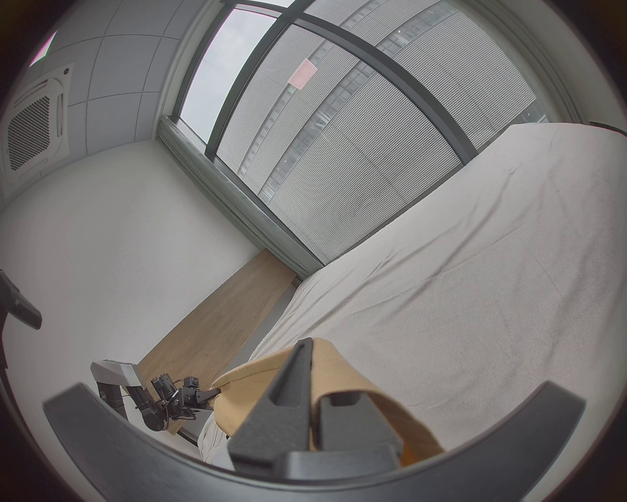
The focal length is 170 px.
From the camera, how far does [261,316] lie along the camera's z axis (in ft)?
3.817

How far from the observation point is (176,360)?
68.9 centimetres

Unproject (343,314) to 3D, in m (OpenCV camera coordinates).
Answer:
(0.116, 0.238, 0.614)

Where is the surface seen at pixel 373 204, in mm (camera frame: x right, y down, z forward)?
(443, -345, 1165)

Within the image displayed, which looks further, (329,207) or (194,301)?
(329,207)

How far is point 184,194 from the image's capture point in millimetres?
1348

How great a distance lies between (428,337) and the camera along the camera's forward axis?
28.3 cm

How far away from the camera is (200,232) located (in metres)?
1.288

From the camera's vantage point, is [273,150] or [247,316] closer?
[247,316]

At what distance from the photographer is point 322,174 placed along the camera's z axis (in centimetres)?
121.0

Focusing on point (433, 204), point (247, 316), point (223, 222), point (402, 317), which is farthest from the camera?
point (223, 222)

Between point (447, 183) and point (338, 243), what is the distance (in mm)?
918

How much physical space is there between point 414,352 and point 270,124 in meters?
1.592

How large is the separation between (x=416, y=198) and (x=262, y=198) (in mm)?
1293

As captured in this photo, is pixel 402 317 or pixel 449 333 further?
pixel 402 317

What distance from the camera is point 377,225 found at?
4.010 feet

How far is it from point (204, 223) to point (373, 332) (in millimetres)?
1554

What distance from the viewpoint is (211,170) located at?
1302mm

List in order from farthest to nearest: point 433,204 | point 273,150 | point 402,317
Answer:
point 273,150, point 433,204, point 402,317

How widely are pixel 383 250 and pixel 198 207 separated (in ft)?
5.280

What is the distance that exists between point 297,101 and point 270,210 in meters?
0.952

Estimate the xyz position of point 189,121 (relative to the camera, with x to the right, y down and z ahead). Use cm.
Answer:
(-142.2, -150.4, 135.8)

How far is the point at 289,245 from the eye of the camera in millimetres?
1418
